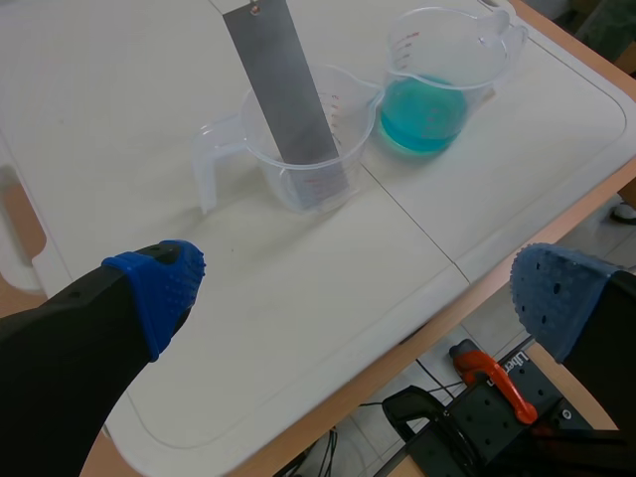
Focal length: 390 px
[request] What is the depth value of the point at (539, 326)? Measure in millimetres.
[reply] 97mm
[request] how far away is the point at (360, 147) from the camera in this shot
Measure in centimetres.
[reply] 27.9cm
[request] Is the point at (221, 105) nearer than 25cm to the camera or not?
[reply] Nope
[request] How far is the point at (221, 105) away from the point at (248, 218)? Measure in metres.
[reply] 0.130m
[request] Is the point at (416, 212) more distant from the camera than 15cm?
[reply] Yep
